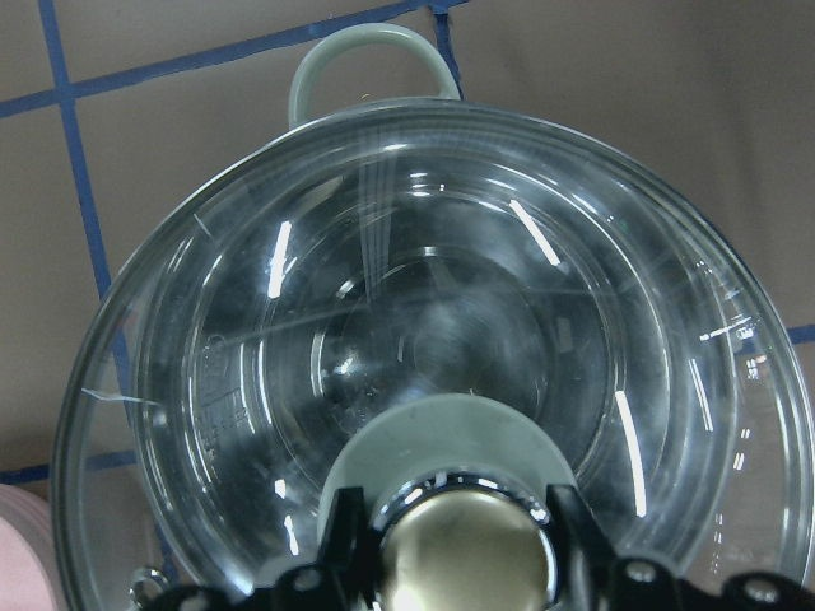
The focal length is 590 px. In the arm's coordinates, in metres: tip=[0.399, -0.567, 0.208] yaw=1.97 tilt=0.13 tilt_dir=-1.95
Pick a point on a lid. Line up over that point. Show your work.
Lid: pixel (405, 251)
Where the gripper would land: (455, 522)
Offset right in the image ≈ -0.023 m
Offset up in the image ≈ 0.084 m
Image right, in the arm's axes = (cos(yaw), sin(yaw)) = (cos(1.97), sin(1.97)) = (-0.389, 0.921)
Image up, in the arm's axes = (-sin(yaw), cos(yaw)) = (-0.921, -0.389)
Move = offset right × image right + offset up × image up = -0.023 × (-0.389, 0.921) + 0.084 × (-0.921, -0.389) = (-0.068, -0.054) m
New position = tip + move = (0.399, -0.567) + (-0.068, -0.054) = (0.331, -0.621) m
Distance to move = √((-0.068)² + (-0.054)²) = 0.087 m
Lined up already (within 0.02 m)? 0.087 ≥ 0.02, so no
